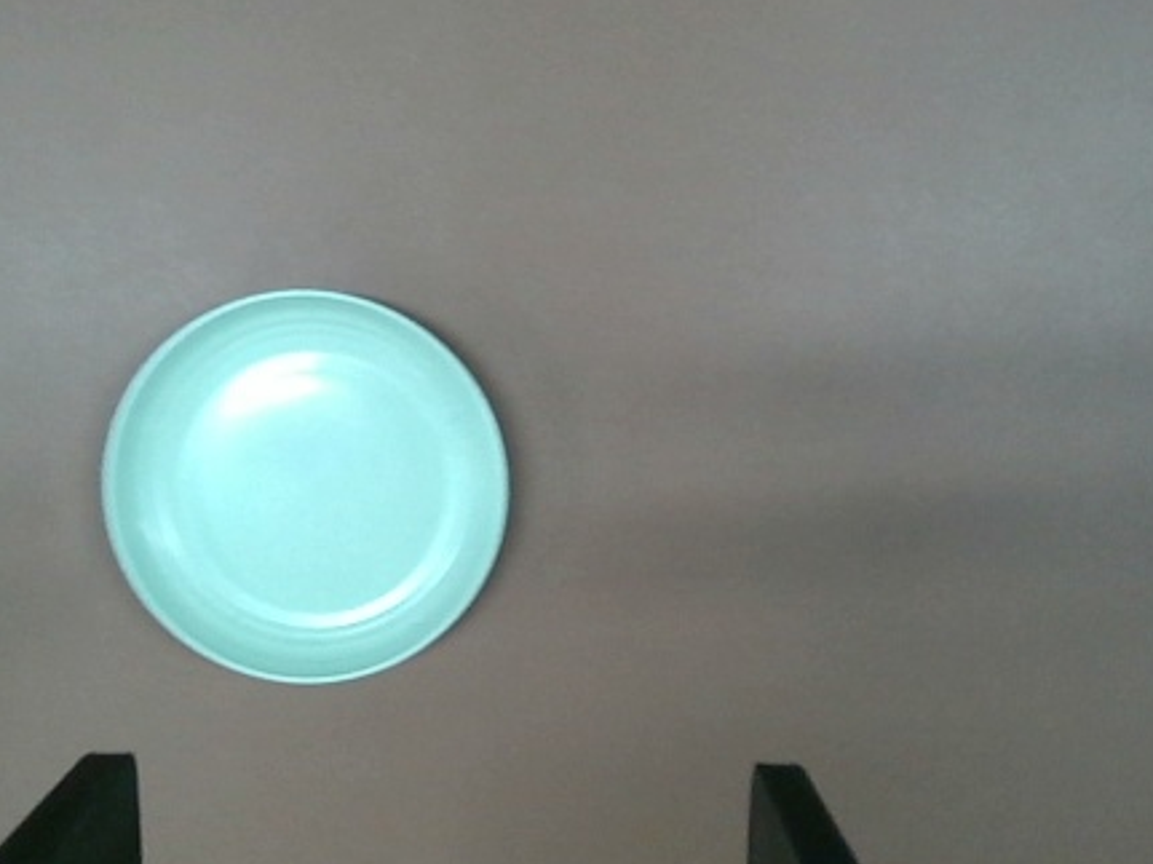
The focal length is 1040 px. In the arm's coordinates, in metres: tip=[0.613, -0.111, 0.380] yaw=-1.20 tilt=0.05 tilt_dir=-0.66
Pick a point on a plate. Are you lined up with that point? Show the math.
Plate: pixel (303, 450)
Going straight down, the gripper lands at: (459, 506)
Error right in the image ≈ -0.080 m
Error up in the image ≈ 0.031 m
Image right, in the arm's axes = (cos(yaw), sin(yaw)) = (cos(-1.20), sin(-1.20)) = (0.362, -0.932)
Image up, in the arm's axes = (-sin(yaw), cos(yaw)) = (0.932, 0.362)
Move = error right · image right + error up · image up = -0.080 · (0.362, -0.932) + 0.031 · (0.932, 0.362) = (0.000, 0.086) m
New position = tip + move = (0.613, -0.111) + (0.000, 0.086) = (0.613, -0.025) m
Distance to move = √(0.000² + 0.086²) = 0.086 m
Lined up (within 0.02 m)? 0.086 ≥ 0.02, so no
